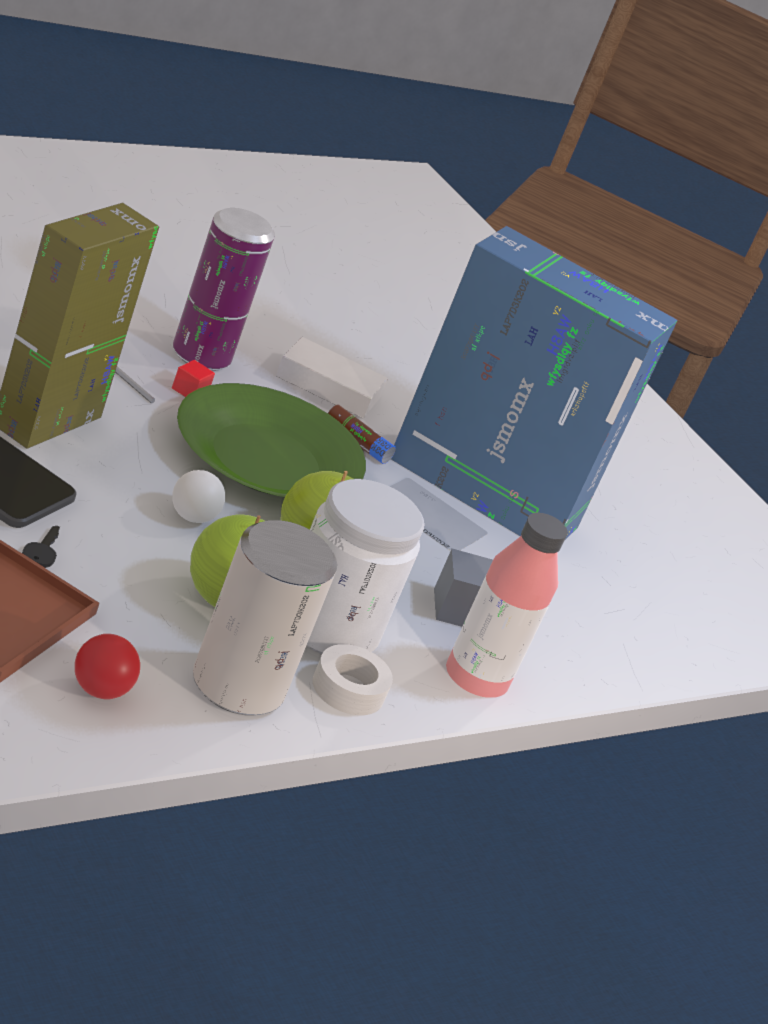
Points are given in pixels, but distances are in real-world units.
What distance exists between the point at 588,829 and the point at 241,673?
154.0 cm

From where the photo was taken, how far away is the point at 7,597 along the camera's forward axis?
132.2 cm

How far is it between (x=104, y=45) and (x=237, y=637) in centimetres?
340.8

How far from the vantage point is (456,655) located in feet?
4.646

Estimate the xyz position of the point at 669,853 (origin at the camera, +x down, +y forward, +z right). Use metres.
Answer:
(0.483, 2.755, 0.404)

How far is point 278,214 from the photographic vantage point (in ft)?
6.428

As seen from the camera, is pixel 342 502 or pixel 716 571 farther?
pixel 716 571

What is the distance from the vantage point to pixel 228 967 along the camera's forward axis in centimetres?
230.6

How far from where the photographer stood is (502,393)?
5.156ft

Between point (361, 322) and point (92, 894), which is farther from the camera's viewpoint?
point (92, 894)

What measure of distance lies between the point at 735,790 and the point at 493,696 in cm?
160.1

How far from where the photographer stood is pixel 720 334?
3114mm

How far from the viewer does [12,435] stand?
1.480 metres

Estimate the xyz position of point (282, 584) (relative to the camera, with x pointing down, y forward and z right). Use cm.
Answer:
(4.6, 124.4, -6.5)

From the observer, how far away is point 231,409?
1.604 metres

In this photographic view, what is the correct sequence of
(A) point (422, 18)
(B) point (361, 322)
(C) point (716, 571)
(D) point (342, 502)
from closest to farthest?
1. (D) point (342, 502)
2. (C) point (716, 571)
3. (B) point (361, 322)
4. (A) point (422, 18)

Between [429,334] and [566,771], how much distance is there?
3.732ft
